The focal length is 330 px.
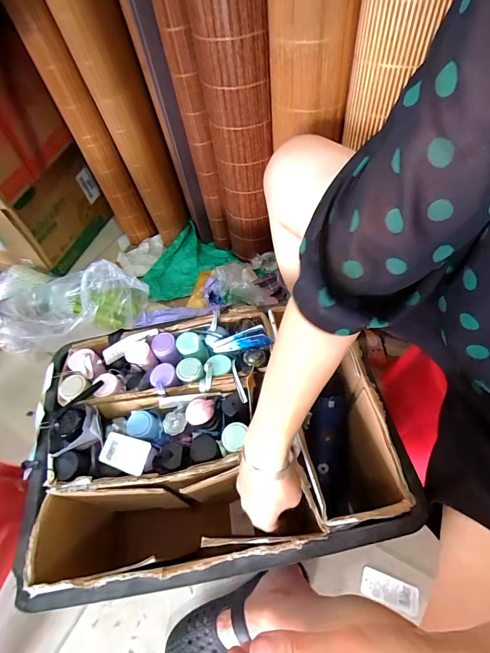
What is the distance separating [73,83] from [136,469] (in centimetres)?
76.0

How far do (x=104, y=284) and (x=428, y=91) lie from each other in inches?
28.69

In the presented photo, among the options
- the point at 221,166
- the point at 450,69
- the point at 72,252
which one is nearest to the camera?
the point at 450,69

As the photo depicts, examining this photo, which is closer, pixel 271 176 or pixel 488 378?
pixel 488 378

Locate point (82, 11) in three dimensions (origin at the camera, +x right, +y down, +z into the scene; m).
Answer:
(-0.286, -0.556, 0.591)

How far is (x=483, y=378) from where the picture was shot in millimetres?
289

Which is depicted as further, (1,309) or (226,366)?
(1,309)

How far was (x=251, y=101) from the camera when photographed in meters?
0.630

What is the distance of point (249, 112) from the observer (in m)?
0.639

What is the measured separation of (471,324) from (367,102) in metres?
0.465

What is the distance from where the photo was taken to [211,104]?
0.668 metres

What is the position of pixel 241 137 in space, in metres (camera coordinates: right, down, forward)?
(-0.007, -0.375, 0.665)

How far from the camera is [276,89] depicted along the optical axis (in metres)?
0.591

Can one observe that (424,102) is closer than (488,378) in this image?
Yes

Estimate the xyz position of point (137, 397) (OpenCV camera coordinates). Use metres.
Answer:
(-0.156, 0.102, 0.484)

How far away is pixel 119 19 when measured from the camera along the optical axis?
26.60 inches

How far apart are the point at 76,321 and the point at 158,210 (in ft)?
1.224

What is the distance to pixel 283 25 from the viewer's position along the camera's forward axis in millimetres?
497

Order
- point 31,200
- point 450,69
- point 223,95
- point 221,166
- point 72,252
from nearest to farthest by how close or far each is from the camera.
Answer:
point 450,69
point 223,95
point 221,166
point 31,200
point 72,252

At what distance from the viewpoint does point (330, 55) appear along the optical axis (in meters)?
0.527

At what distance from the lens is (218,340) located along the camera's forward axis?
0.527m

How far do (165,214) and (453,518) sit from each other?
88.3 centimetres

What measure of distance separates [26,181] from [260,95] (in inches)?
21.81
